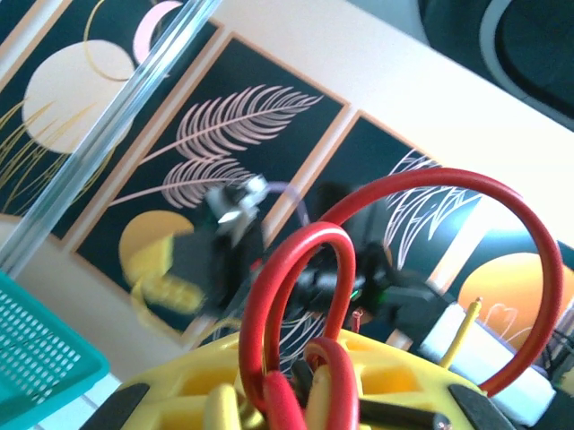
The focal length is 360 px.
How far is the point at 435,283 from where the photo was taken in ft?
2.350

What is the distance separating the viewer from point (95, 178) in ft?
2.633

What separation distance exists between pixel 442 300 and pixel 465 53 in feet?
7.801

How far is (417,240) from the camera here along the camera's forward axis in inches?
28.66

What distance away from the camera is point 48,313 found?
527 mm

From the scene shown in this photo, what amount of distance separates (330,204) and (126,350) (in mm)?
648

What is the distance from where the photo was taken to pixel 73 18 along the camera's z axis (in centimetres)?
59.5

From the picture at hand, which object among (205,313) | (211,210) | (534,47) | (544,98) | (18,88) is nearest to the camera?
(205,313)

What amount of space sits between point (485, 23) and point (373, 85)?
5.610 ft

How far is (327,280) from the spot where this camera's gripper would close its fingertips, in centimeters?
22.0

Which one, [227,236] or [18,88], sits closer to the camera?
[227,236]

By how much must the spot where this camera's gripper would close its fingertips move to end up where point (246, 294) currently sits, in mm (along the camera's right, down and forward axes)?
(-31, 25, 176)

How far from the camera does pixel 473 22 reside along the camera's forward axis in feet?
6.589

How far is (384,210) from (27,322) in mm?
538

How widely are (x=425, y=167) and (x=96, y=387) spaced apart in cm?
75.3

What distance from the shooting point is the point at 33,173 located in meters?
0.715

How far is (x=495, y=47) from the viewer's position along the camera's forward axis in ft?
6.861

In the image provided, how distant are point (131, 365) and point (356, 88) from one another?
2.512 feet

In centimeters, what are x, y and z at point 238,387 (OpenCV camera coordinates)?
(-1.0, 3.5, 7.2)

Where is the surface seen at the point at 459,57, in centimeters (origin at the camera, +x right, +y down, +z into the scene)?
(111.3, -101.8, 224.4)

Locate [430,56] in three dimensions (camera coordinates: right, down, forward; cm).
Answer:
(31.4, -34.8, 76.5)

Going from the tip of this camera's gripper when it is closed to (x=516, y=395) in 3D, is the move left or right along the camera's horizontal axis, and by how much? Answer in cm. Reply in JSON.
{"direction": "right", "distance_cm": 23.8}

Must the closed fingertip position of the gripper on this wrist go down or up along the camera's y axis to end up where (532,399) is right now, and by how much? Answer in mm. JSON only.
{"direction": "down", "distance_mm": 156}

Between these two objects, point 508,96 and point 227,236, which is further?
point 508,96

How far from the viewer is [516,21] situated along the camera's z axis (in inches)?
75.94

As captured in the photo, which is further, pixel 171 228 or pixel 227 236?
pixel 171 228

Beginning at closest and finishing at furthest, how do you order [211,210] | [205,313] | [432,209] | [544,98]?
[205,313] < [211,210] < [432,209] < [544,98]
